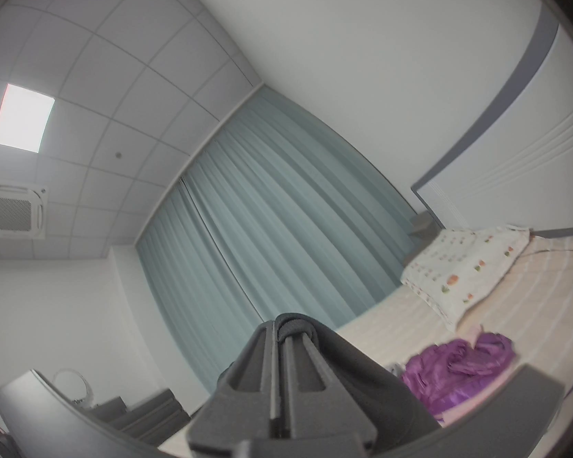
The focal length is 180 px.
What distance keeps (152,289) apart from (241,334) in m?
1.763

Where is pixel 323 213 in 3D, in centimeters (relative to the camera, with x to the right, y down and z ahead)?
(32.1, -13.2, 153.7)

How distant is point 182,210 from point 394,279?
8.216 ft

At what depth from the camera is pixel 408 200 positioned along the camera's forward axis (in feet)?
4.169

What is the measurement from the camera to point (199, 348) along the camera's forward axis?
6.262ft

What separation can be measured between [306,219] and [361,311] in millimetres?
926

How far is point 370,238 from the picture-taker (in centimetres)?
140.3

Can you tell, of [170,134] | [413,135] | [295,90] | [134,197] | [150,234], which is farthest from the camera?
[150,234]

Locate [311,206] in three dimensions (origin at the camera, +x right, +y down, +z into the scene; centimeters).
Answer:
(21.9, -19.6, 157.6)

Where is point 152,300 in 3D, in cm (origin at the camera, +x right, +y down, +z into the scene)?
(-208.2, 111.8, 222.5)

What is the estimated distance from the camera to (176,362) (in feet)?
6.146

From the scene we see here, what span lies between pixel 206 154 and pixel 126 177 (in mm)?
1061

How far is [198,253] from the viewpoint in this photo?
1963mm

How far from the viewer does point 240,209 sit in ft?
5.945

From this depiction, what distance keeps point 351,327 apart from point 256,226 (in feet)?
3.971

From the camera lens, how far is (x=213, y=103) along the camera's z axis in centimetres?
169.9

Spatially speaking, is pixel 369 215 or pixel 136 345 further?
pixel 136 345

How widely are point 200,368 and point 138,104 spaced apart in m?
3.256

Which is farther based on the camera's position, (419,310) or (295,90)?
(295,90)

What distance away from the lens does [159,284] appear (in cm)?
222.4

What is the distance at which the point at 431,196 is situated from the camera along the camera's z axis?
2.904ft

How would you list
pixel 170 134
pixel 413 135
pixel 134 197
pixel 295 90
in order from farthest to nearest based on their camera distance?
1. pixel 134 197
2. pixel 170 134
3. pixel 295 90
4. pixel 413 135

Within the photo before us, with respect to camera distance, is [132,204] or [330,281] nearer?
[330,281]
